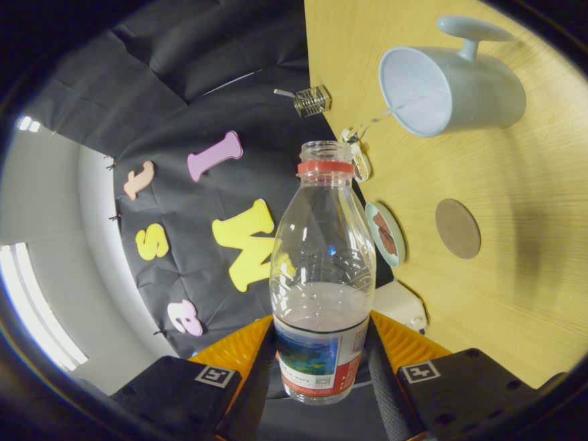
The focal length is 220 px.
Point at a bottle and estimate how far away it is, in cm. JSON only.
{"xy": [324, 259], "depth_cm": 10.2}
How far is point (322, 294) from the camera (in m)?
0.102
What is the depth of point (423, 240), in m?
0.460
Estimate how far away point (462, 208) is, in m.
0.278
